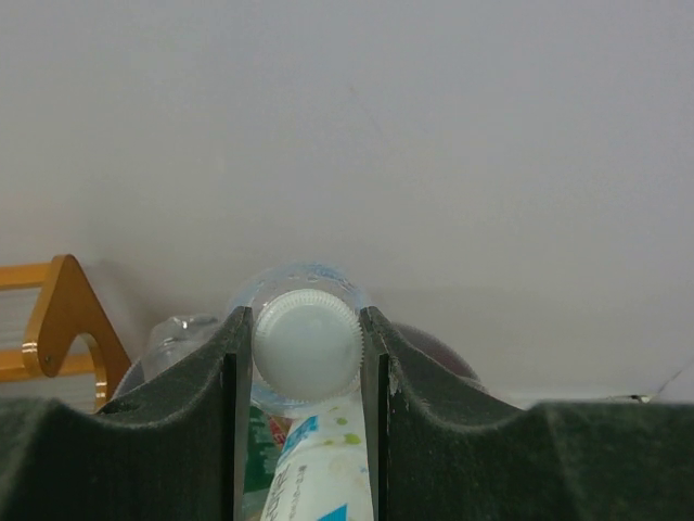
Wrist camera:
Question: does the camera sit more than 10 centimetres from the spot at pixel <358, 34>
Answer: yes

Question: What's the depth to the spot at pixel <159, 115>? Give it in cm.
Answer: 30.4 centimetres

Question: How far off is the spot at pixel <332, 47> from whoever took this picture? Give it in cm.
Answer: 28.0 centimetres

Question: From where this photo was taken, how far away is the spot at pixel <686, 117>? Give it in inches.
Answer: 13.2 inches

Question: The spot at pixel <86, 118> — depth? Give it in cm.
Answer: 30.2 centimetres

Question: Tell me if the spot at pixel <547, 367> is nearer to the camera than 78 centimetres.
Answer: yes

